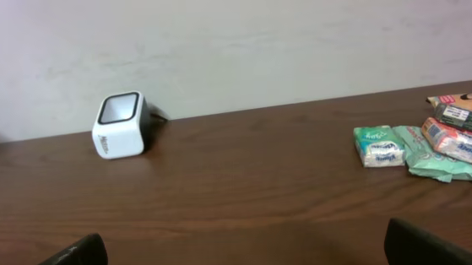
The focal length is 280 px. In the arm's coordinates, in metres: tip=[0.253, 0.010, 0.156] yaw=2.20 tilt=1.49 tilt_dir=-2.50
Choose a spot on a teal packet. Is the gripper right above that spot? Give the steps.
Teal packet: at (431, 164)
Going straight down, the gripper lands: below the picture
Gap right in the picture: about 0.224 m
Gap up in the picture: about 0.223 m
Picture right, in the arm's axes = (cos(yaw), sin(yaw)) = (cos(2.20), sin(2.20)) = (-0.589, 0.808)
Picture up, in the arm's axes = (-sin(yaw), cos(yaw)) = (-0.808, -0.589)
Move = gap right * picture right + gap up * picture up = 0.224 * (-0.589, 0.808) + 0.223 * (-0.808, -0.589) = (-0.312, 0.050) m
Target = tip + move = (0.253, 0.010) + (-0.312, 0.050) = (-0.059, 0.060) m
Length of the move = sqrt((-0.312)^2 + 0.050^2) = 0.316 m
Lined up (within 0.02 m)? 0.316 >= 0.02, so no
